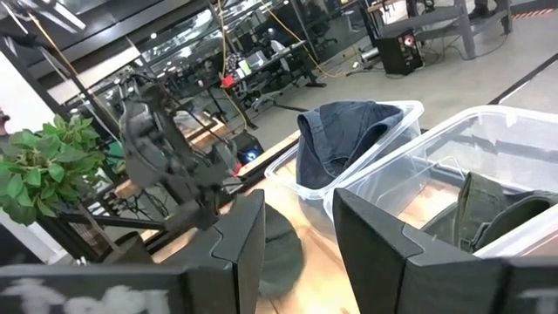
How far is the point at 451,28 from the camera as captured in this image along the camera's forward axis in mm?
3140

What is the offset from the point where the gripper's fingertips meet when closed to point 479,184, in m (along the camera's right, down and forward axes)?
(0.231, 0.016, 0.228)

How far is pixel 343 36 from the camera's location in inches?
193.28

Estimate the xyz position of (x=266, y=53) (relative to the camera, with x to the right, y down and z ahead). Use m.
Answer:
(-0.187, -1.703, 4.722)

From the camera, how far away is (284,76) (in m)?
4.935

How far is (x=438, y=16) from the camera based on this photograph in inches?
117.12

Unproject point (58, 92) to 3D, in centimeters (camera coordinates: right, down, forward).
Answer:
(-292.3, -85.3, 374.7)

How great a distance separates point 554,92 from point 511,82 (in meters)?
0.362

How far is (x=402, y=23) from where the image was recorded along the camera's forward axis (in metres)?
3.289

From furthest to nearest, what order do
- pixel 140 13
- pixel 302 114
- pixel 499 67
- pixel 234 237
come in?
pixel 140 13 > pixel 499 67 > pixel 302 114 > pixel 234 237

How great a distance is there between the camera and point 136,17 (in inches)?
169.14

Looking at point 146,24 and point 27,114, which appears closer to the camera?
point 27,114

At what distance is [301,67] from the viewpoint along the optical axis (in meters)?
4.909

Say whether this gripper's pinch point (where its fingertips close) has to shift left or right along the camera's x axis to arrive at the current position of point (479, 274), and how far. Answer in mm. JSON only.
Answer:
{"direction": "right", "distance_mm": 19}

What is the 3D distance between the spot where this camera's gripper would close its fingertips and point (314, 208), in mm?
384

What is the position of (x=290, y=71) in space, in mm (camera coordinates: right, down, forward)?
(228, -1467, 4911)

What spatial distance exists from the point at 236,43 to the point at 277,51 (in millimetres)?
680

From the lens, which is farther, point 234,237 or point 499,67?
point 499,67

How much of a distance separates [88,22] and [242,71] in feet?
7.818

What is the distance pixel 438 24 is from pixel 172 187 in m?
3.735

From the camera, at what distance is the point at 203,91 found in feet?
15.348

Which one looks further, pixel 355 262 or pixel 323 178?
pixel 323 178

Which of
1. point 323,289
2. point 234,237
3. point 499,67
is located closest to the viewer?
point 234,237

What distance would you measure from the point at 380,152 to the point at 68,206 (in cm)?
74.2

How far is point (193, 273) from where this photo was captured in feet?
0.116

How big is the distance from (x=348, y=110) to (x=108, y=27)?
496.7cm

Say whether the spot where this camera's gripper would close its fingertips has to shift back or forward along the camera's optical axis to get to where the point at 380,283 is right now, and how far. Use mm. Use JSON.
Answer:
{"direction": "back", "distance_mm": 37}
